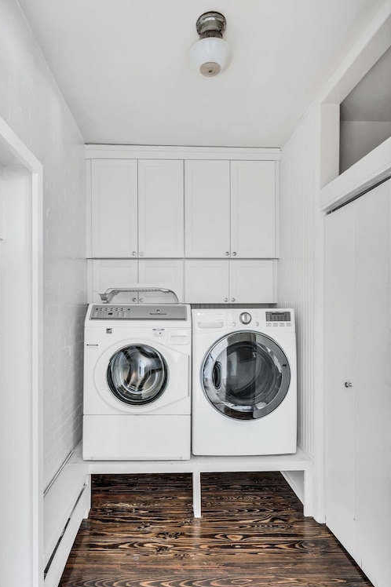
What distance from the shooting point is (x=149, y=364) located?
2.55 meters

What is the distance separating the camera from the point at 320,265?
7.80 ft

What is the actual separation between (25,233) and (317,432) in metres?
1.89

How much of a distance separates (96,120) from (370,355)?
2.16 m

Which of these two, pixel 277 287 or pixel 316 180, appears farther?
pixel 277 287

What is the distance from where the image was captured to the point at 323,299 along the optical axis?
7.82ft

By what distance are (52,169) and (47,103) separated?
308 mm

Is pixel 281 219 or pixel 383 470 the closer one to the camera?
pixel 383 470

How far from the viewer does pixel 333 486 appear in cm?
217

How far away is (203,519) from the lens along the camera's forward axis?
2.36m

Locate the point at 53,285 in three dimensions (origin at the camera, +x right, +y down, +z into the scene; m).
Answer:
(-0.75, -0.04, 2.16)

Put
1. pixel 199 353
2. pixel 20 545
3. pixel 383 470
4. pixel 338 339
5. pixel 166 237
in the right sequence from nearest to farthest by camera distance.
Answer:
pixel 20 545, pixel 383 470, pixel 338 339, pixel 199 353, pixel 166 237

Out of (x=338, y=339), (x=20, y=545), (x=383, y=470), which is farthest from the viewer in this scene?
(x=338, y=339)

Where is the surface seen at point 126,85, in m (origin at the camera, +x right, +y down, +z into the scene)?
(-0.37, -1.11, 2.28)

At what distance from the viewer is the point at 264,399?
256cm

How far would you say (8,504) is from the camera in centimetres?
139

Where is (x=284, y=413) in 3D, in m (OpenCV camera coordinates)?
(0.56, 0.76, 2.54)

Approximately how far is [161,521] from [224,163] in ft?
8.18

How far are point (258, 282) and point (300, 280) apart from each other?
1.82ft

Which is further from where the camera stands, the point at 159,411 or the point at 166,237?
the point at 166,237

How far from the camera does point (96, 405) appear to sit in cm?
246

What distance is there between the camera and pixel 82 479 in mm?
2234

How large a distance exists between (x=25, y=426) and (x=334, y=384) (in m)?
1.57
